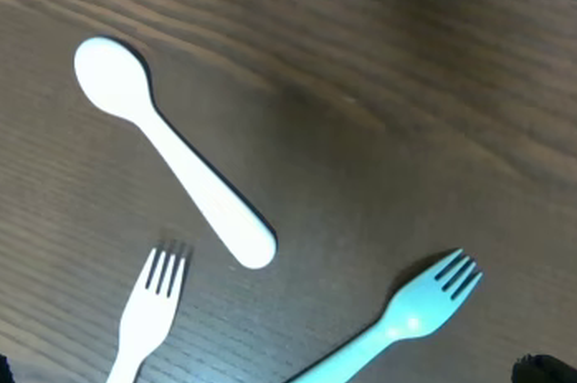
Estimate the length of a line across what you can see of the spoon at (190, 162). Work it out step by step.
Physical span ≈ 15.8 cm
Endpoints: (81, 43), (273, 253)
Apparent span = sqrt((273 - 81)^2 + (253 - 43)^2) = 285 px
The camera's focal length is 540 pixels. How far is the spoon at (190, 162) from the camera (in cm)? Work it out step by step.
Distance = focal length * physical span / apparent span = 540 * 15.8 / 285 = 29.9 cm
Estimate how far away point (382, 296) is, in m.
0.277
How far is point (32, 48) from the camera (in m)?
0.306
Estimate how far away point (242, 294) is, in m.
0.281
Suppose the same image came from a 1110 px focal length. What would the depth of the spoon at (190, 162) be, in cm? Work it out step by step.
Distance = focal length * physical span / apparent span = 1110 * 15.8 / 285 = 61.5 cm
